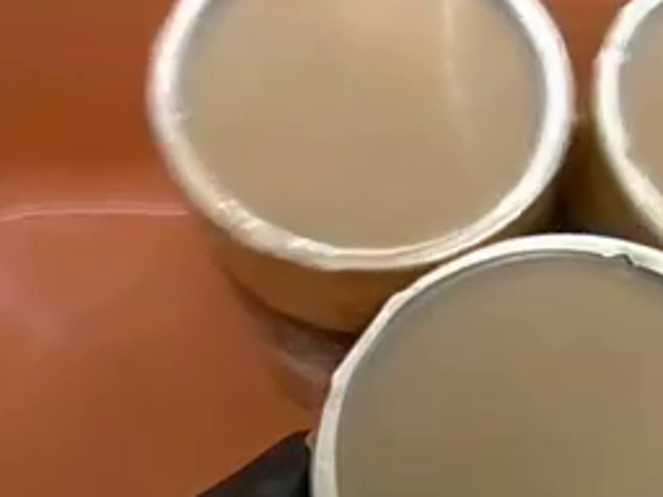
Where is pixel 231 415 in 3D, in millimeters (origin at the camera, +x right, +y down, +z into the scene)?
(-24, 42, 216)

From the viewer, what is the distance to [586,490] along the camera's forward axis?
0.093m

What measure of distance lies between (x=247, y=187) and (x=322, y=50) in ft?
0.077

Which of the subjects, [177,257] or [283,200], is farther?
[177,257]

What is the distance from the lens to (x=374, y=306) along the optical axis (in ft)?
0.392

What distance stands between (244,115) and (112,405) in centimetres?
12.1

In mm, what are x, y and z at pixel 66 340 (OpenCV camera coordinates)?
(-65, 24, 227)

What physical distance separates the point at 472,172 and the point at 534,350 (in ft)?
0.089

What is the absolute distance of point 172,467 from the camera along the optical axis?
212mm

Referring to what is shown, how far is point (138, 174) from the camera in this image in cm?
23.3

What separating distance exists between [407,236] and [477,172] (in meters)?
0.014

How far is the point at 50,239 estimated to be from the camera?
0.238 meters

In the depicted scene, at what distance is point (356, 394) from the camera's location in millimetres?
100

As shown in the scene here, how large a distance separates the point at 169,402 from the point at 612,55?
143mm

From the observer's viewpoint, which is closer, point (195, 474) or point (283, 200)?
point (283, 200)

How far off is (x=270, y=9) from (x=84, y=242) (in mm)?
127

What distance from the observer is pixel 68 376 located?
223 millimetres

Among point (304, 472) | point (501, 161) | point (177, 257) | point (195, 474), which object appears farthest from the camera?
point (177, 257)

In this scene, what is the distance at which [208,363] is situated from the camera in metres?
0.222

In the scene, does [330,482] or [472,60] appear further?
[472,60]

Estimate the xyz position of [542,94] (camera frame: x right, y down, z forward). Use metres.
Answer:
(0.030, -0.022, 0.119)

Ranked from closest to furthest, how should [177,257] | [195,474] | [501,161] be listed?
[501,161] → [195,474] → [177,257]

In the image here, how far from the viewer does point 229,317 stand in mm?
226
